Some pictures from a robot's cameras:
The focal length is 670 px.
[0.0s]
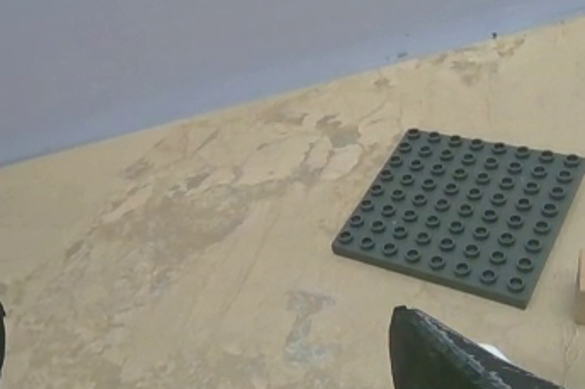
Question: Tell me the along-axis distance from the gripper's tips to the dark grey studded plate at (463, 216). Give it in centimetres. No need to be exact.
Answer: 21 centimetres

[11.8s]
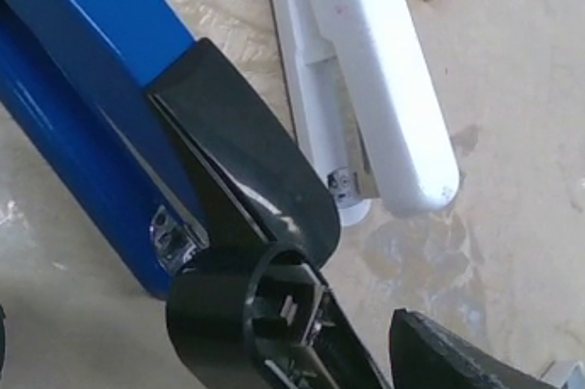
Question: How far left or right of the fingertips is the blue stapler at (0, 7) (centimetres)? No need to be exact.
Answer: 5 centimetres to the left

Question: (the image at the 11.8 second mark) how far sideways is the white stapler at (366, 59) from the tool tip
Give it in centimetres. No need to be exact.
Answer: 5 centimetres to the right

